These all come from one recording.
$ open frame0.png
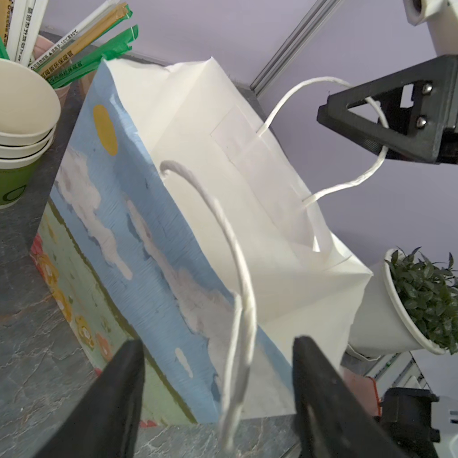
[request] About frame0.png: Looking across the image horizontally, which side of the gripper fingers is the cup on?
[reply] left
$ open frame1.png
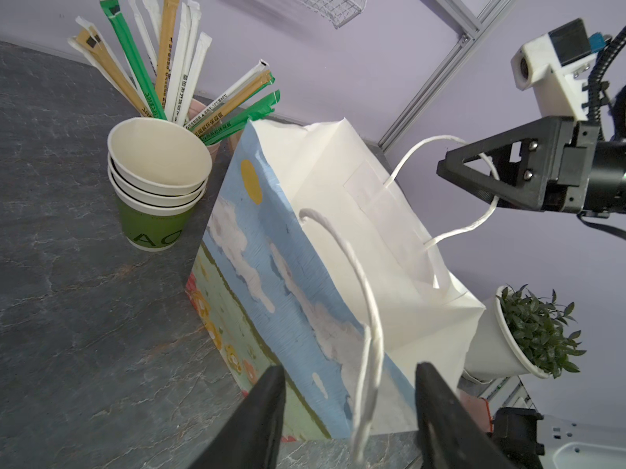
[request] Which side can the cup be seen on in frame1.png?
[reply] left
